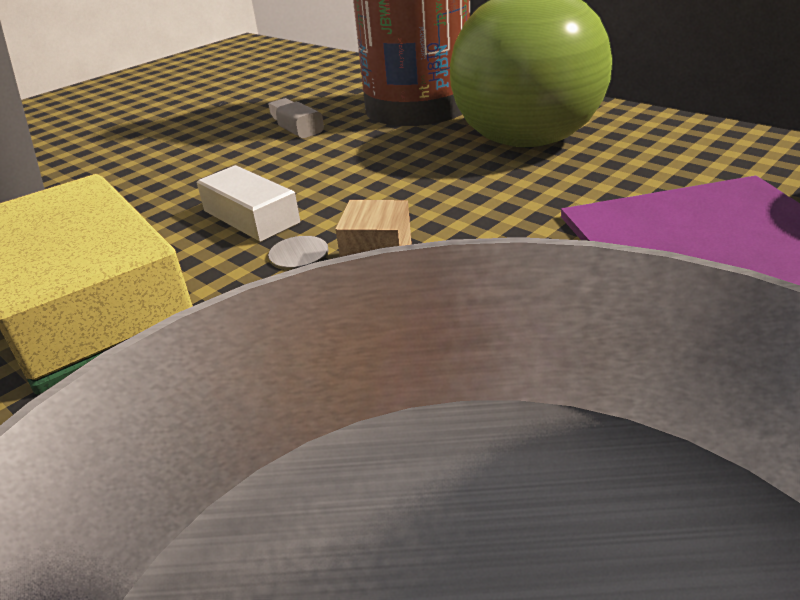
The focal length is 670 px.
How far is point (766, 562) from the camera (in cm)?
15.4
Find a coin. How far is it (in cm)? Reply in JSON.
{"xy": [298, 252], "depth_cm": 29.0}
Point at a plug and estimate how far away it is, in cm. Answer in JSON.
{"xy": [297, 117], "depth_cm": 39.7}
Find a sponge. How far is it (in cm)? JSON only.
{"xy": [80, 277], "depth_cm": 22.3}
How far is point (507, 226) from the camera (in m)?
0.30
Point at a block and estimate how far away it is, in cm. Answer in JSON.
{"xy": [249, 202], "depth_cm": 29.8}
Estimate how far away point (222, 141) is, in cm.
41.1
